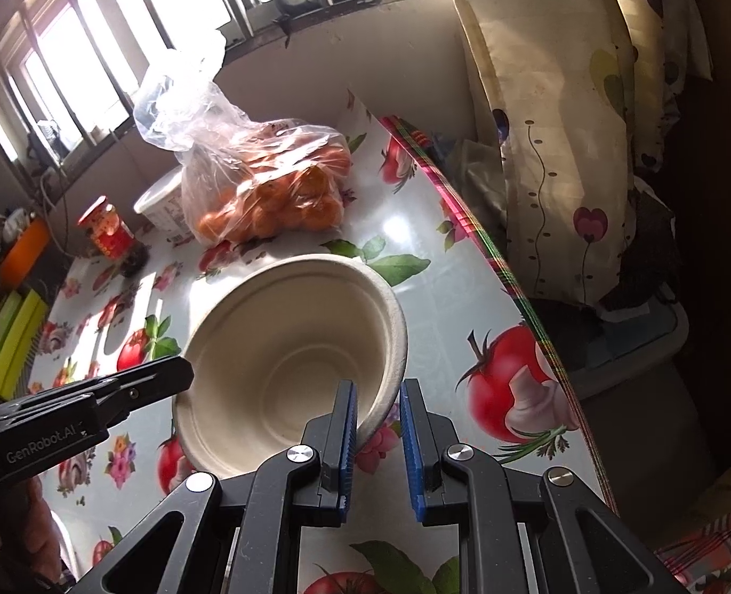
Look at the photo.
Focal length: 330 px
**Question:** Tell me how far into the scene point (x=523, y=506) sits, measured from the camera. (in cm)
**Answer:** 6.2 cm.

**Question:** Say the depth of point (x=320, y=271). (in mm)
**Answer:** 184 mm.

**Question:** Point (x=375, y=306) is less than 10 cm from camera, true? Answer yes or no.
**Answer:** No.

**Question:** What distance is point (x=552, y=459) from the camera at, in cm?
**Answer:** 13.3 cm.

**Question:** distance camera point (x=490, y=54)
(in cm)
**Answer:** 26.0 cm.

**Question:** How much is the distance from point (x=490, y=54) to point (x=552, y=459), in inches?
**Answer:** 14.5 in.

